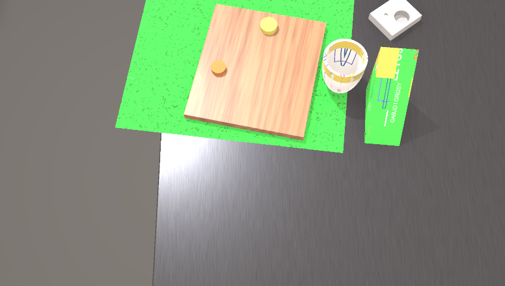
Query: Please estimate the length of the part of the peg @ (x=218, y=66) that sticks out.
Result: 0.3 in
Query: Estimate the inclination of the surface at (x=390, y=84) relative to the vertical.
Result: 36 degrees
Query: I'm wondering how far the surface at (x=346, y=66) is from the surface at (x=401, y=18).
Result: 5.6 in
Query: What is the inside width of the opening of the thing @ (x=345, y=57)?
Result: 2.3 in
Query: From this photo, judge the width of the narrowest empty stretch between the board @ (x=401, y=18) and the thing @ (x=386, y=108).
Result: 3.8 in
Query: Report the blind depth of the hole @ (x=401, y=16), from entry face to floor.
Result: 0.5 in
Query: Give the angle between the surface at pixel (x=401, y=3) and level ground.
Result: 0 degrees
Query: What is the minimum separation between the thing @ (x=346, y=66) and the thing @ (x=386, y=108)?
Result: 0.4 in
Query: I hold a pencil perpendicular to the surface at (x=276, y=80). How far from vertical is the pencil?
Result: 0 degrees
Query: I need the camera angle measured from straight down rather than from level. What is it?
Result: 23 degrees
